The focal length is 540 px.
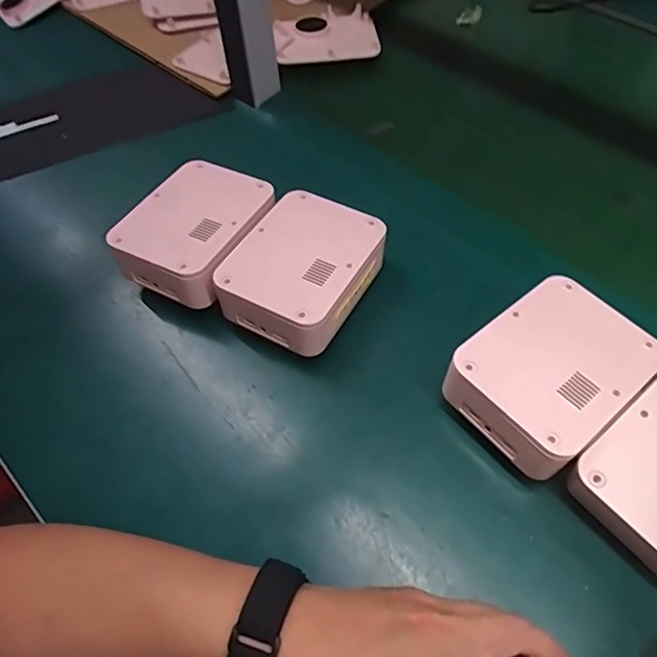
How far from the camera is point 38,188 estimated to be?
0.608m

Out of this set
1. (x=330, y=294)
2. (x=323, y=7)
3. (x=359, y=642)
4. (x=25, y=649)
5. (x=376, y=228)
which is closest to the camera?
(x=359, y=642)

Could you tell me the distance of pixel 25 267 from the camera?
757mm

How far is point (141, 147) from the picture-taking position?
61.1 cm

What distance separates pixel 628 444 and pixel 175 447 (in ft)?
1.057

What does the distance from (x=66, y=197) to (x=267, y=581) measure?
0.526 m

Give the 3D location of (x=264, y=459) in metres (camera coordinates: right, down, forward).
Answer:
(-0.048, 0.098, 0.407)

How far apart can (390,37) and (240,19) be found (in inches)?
8.28

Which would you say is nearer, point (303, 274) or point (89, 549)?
point (89, 549)

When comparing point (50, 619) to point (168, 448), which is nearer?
point (50, 619)

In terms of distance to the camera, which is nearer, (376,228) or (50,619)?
(50,619)

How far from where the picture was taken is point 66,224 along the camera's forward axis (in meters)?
0.686

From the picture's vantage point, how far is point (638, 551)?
34.5 centimetres

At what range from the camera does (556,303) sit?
39.4 centimetres

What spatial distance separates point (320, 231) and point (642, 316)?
569mm

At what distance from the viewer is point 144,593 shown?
0.312m

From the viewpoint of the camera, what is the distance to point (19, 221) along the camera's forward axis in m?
0.659

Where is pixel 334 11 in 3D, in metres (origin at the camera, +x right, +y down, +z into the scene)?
(0.008, -0.395, 0.674)

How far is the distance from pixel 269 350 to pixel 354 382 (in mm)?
74

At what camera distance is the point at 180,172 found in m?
0.504

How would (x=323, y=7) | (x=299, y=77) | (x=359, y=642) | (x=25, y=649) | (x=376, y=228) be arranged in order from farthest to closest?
1. (x=323, y=7)
2. (x=299, y=77)
3. (x=376, y=228)
4. (x=25, y=649)
5. (x=359, y=642)

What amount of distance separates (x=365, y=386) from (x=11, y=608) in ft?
0.878

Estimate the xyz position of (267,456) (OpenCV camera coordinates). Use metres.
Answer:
(-0.046, 0.096, 0.408)
